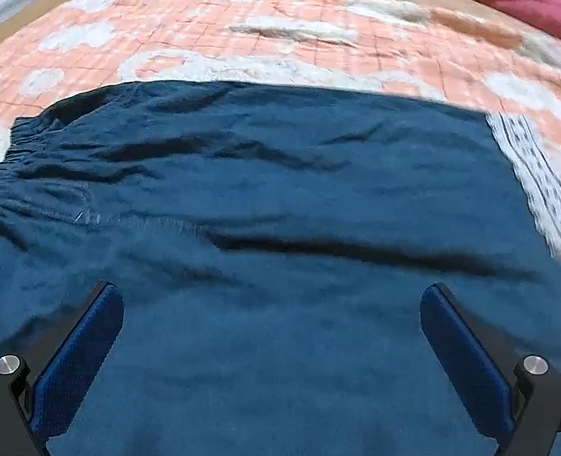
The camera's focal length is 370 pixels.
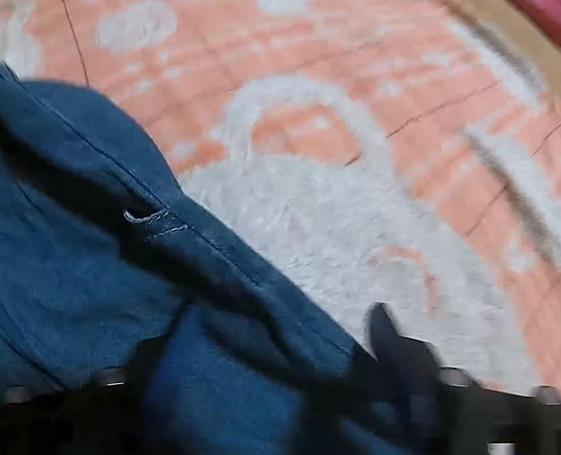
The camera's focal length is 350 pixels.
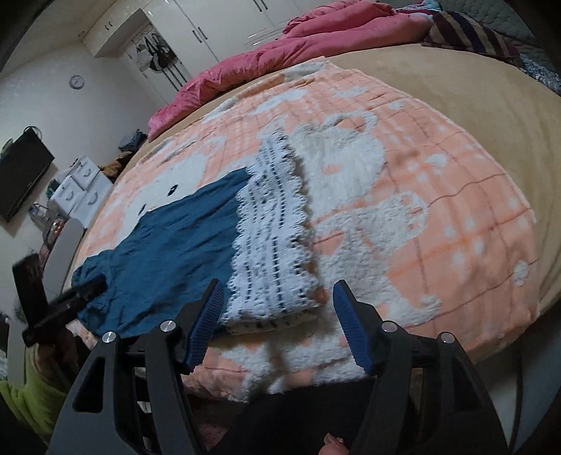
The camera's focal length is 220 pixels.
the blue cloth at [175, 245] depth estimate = 9.9 inches
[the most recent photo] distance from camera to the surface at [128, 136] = 76.4 inches
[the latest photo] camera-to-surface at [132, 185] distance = 23.9 inches
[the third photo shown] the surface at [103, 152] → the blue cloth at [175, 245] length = 100.5 inches
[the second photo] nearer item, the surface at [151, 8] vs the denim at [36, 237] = The denim at [36, 237]
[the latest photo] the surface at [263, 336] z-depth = 5.7 inches
